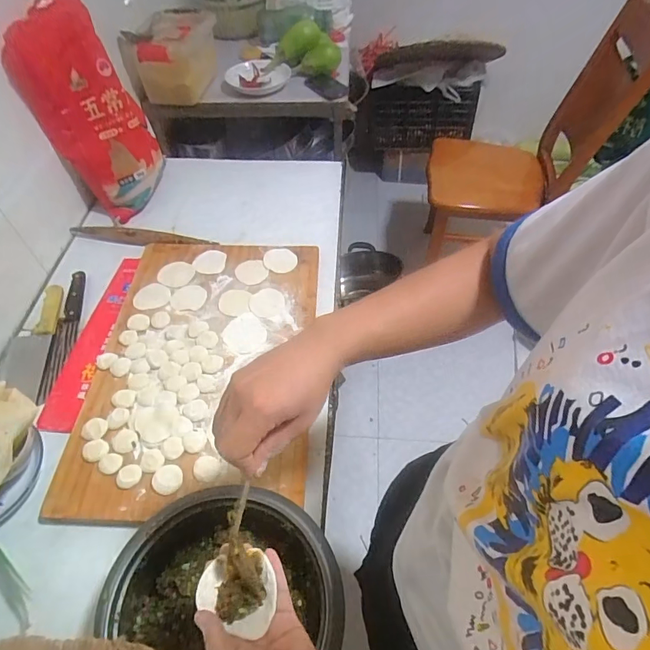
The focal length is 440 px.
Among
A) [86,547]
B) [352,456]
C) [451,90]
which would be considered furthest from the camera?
[451,90]

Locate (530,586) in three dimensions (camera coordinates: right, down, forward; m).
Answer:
(0.111, 0.143, 0.230)

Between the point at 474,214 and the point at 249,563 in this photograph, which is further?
the point at 474,214

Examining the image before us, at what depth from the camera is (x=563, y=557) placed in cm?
22.7

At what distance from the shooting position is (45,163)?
97.2cm

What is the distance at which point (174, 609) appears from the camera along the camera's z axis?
0.481m

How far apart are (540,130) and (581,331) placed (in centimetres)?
246.9

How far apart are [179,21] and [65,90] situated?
2.284ft

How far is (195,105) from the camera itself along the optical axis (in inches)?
54.51

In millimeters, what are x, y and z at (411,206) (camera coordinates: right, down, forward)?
(411, -559, 2134)

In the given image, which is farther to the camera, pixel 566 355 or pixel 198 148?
pixel 198 148

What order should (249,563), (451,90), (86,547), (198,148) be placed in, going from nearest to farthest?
(249,563) < (86,547) < (198,148) < (451,90)

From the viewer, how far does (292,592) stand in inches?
19.79

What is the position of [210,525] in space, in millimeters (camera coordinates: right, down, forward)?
(-155, 273, 571)

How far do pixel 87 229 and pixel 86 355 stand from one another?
36.9 centimetres

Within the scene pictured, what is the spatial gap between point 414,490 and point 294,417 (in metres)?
0.440

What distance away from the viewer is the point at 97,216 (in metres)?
1.063

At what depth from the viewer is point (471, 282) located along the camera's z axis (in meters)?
0.401

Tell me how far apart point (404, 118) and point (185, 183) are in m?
1.362

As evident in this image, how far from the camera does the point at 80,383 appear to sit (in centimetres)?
75.7

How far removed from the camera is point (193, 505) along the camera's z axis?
50.6 cm

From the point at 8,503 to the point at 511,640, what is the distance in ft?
2.237

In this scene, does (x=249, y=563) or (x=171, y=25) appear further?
(x=171, y=25)
